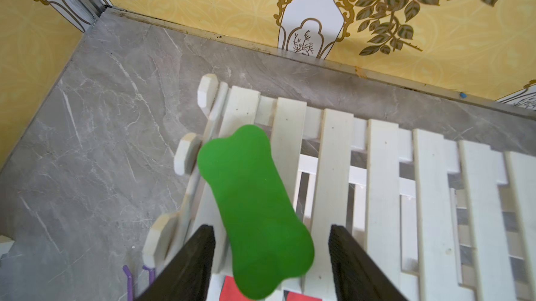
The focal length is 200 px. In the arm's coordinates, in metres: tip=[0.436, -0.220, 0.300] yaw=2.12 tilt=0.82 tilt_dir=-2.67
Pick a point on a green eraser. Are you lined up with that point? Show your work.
Green eraser: at (246, 197)
Going straight down, the gripper lands at: (268, 236)
Error right in the image: about -0.010 m
Error up in the image: about 0.016 m
Image right, in the arm's axes = (cos(yaw), sin(yaw)) = (cos(2.12), sin(2.12)) = (-0.522, 0.853)
Image up, in the arm's axes = (-sin(yaw), cos(yaw)) = (-0.853, -0.522)
Move = error right * image right + error up * image up = -0.010 * (-0.522, 0.853) + 0.016 * (-0.853, -0.522) = (-0.008, -0.017) m
Target = tip + move = (0.436, -0.220) + (-0.008, -0.017) = (0.428, -0.237) m
Distance to move = sqrt((-0.008)^2 + (-0.017)^2) = 0.019 m
Lined up (within 0.02 m)? 0.019 < 0.02, so yes
